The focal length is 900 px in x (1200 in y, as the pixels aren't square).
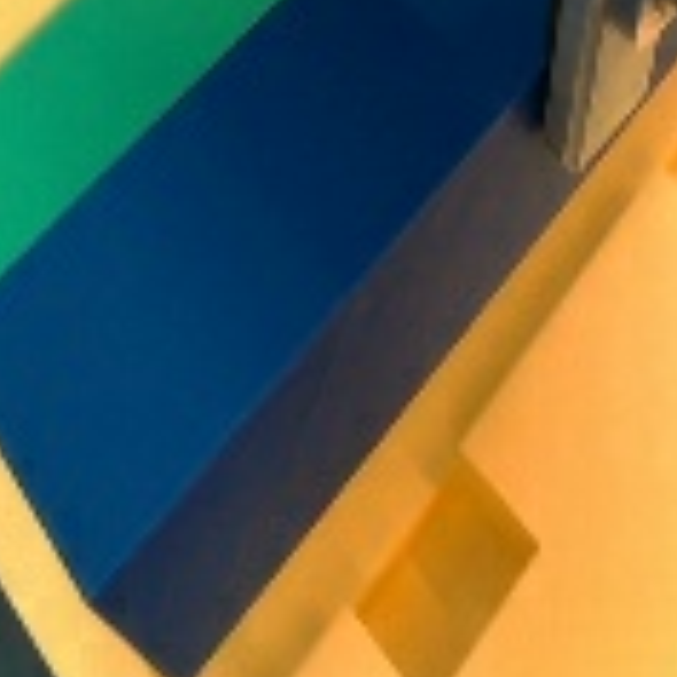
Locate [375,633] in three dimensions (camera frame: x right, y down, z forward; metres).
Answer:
(0.009, 0.050, 0.212)

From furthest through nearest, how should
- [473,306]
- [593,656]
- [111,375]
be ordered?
[593,656] > [473,306] > [111,375]

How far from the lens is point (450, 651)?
20.9cm

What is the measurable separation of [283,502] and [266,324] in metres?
0.023

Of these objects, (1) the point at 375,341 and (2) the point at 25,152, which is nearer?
(1) the point at 375,341

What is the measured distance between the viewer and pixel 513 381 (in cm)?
19.5

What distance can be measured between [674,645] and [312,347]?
101 millimetres

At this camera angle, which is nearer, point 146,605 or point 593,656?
point 146,605

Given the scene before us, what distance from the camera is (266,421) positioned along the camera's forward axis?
0.116 m

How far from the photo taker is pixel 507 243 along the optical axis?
14.5cm

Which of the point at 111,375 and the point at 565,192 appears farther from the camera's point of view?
the point at 565,192

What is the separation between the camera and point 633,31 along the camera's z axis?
0.347 feet

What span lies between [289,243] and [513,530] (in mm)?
97

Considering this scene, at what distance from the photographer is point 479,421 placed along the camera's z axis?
7.61 inches

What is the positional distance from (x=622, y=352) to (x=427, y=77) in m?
0.088

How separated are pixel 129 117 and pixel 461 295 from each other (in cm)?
8.6

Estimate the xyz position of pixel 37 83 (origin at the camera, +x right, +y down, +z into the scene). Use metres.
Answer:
(-0.064, -0.042, 0.196)

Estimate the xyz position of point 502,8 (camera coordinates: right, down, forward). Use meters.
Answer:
(0.024, -0.037, 0.130)

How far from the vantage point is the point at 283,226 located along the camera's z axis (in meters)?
0.120

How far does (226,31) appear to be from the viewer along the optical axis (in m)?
0.196

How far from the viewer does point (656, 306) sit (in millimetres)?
195

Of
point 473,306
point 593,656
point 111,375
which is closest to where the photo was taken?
point 111,375
